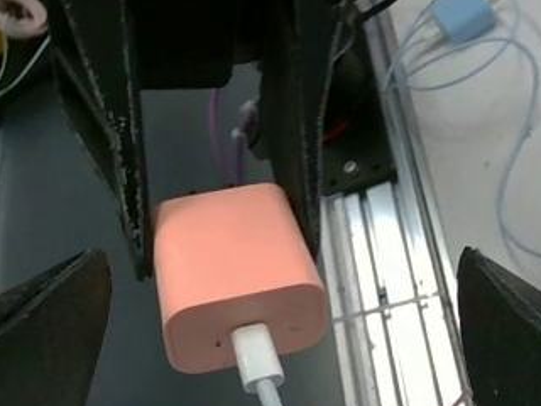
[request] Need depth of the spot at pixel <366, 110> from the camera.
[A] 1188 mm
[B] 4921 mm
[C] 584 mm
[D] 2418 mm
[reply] C
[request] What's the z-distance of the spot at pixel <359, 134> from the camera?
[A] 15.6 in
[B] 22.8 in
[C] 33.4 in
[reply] B
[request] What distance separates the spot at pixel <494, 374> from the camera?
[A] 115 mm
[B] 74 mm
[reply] A
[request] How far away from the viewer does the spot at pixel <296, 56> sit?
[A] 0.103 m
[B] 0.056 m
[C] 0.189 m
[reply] C
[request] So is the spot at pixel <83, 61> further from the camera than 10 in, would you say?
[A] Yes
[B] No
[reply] B
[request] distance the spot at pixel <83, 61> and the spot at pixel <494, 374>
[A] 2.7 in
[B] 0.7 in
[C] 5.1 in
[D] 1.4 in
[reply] C
